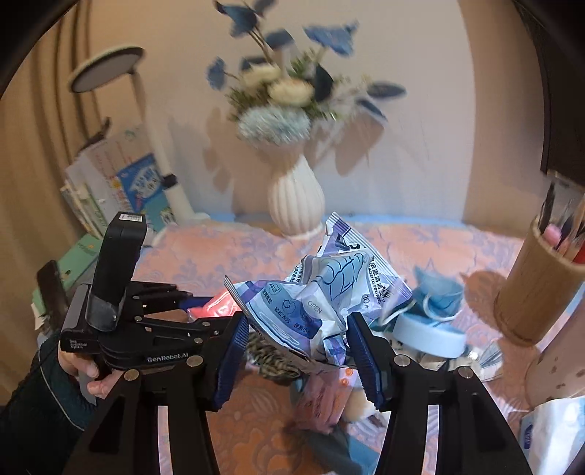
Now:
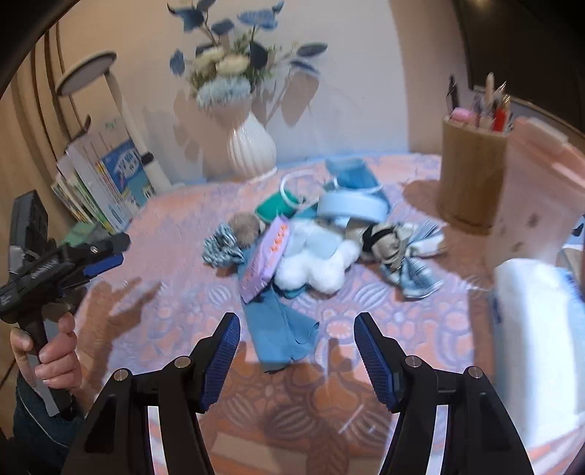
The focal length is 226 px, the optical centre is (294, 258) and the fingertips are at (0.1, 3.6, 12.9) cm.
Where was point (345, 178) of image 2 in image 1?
[437, 301]
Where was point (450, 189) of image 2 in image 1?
[517, 306]
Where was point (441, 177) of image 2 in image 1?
[509, 284]
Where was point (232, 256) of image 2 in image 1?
[286, 371]
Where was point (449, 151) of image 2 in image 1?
[531, 271]
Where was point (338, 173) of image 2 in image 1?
[431, 295]
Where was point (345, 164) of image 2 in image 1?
[441, 289]
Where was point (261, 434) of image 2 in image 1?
out of view
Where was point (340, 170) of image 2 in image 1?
[435, 294]
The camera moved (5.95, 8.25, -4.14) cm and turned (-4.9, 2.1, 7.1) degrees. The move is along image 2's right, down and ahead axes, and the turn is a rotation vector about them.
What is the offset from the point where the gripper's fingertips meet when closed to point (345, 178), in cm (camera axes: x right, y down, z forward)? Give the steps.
Match in image 1: (437, 301)
Lens distortion: too large to triangulate
Depth by eye: about 20.0 cm
Right of the camera: about 4.7 cm
Down from the camera: about -7.6 cm
From the fingertips = (right, down, depth) - fingertips = (4.7, -7.6, 20.0) - (0.1, 3.6, 12.9) = (4.6, -11.2, 7.1) cm
Is that point where the fingertips would close? no
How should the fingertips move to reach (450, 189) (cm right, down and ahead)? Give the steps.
Match in image 1: (517, 306)
Lens distortion: too large to triangulate
Depth by eye: about 19.5 cm
Right of the camera: about 16.9 cm
Down from the camera: about -7.5 cm
From the fingertips = (right, down, depth) - fingertips = (16.9, -7.5, 19.5) - (0.1, 3.6, 12.9) = (16.8, -11.1, 6.6) cm
Is that point where the fingertips would close? no
